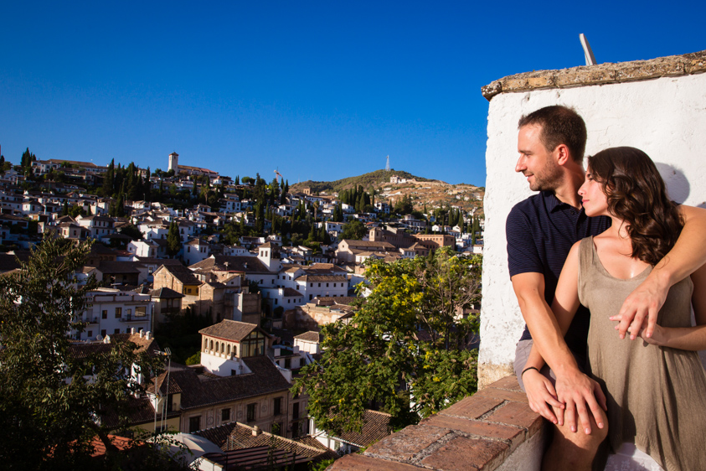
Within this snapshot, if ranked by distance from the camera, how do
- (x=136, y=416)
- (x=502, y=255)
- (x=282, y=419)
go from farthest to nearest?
(x=282, y=419)
(x=136, y=416)
(x=502, y=255)

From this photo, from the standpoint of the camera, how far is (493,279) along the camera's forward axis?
2805 mm

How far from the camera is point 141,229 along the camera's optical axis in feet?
195

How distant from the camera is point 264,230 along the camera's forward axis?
225 feet

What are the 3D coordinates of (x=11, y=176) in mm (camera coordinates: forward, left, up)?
(73011, 49462, 8511)

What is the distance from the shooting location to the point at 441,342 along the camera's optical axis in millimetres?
7829

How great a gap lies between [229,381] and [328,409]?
54.8ft

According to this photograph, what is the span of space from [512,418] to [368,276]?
6727 mm

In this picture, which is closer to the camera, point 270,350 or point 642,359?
point 642,359

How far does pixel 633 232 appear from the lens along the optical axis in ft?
5.60

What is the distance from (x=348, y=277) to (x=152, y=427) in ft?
118

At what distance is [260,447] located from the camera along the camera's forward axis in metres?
16.6

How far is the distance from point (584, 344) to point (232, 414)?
21.9m

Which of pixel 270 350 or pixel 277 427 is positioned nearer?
pixel 277 427

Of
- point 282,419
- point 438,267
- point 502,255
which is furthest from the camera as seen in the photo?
point 282,419

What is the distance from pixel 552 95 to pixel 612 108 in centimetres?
32

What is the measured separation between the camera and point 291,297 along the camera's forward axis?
1855 inches

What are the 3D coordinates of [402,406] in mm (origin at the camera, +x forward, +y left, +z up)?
(7196, -718, -2486)

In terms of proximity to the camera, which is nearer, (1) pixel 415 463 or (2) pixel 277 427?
(1) pixel 415 463

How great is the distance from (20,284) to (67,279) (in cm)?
98

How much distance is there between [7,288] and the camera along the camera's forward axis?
10.8 meters

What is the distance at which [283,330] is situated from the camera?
42.3 meters

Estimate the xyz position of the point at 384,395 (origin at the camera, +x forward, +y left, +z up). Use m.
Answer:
(6.91, -0.44, -2.22)
